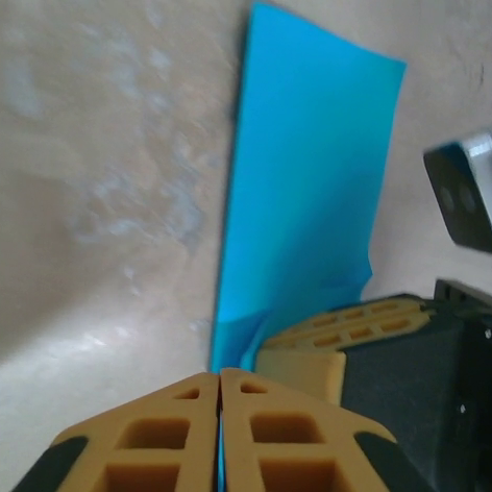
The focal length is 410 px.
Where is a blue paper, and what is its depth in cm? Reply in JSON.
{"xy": [318, 95], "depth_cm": 14.3}
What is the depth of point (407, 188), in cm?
20.8
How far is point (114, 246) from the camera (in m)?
0.107
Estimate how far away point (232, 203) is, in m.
0.130
